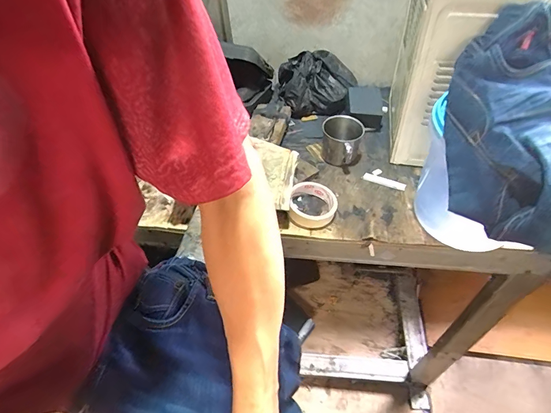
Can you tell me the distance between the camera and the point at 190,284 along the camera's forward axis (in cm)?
44.0

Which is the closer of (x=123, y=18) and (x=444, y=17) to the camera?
(x=123, y=18)

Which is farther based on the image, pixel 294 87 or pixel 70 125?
pixel 294 87

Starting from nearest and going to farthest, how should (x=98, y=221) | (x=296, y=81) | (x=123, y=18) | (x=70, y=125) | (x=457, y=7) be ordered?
(x=123, y=18), (x=70, y=125), (x=98, y=221), (x=457, y=7), (x=296, y=81)

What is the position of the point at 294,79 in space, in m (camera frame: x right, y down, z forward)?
(0.046, -0.294, 0.779)

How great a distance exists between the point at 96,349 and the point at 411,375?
1.085 metres

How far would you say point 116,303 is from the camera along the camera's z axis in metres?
0.430

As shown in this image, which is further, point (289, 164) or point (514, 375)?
point (514, 375)

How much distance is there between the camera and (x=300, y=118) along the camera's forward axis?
81.8cm

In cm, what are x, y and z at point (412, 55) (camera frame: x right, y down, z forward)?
(23.6, -25.8, 56.6)

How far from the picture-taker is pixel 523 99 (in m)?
0.393

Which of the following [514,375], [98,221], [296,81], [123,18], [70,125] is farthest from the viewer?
[514,375]

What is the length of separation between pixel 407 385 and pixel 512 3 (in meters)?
1.155

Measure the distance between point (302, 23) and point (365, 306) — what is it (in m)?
1.050

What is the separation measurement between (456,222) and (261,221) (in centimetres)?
54.2

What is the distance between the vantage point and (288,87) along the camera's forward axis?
0.798 m

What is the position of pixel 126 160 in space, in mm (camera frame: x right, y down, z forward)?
(-109, -34, 252)

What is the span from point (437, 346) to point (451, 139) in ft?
2.415

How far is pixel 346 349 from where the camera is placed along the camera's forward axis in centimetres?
124.4

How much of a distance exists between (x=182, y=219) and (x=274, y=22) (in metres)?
0.606

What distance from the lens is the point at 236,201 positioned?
0.961 ft

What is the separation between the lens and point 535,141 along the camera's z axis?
14.24 inches

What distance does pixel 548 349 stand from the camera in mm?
1218
